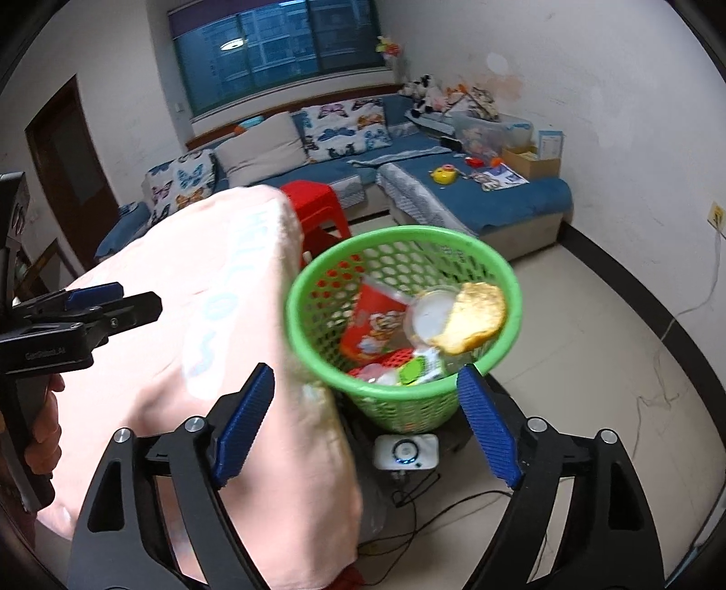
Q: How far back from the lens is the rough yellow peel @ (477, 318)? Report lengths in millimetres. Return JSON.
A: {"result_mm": 304}
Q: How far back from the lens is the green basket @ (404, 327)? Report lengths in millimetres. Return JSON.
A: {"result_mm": 383}
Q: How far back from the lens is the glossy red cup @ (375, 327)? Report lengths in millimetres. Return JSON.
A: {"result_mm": 380}
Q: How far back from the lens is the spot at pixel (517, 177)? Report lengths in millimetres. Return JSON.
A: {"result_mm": 1107}
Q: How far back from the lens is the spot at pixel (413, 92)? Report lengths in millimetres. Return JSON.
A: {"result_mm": 1782}
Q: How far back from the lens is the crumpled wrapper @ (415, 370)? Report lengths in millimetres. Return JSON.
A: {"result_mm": 337}
